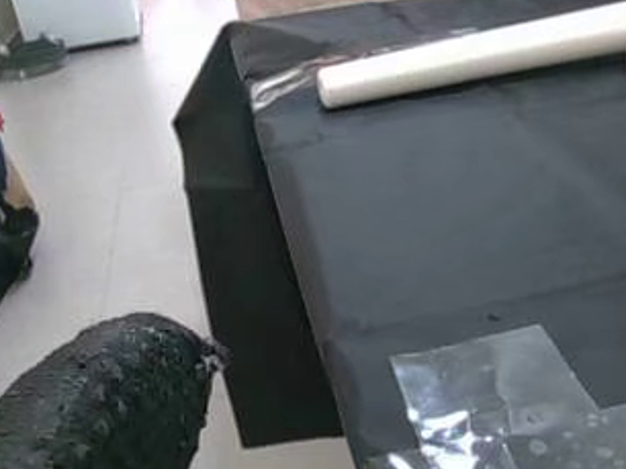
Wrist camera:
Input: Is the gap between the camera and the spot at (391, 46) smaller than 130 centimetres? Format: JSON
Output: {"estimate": true}
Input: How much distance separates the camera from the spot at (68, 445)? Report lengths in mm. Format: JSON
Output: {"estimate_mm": 74}
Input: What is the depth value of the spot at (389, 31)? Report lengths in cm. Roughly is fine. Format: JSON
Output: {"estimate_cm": 66}
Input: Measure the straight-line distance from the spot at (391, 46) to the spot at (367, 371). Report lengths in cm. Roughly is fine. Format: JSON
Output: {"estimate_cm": 38}
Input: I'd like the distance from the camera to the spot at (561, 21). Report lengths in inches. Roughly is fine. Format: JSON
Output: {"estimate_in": 21}
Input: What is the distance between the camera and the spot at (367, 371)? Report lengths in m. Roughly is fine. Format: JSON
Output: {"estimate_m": 0.28}
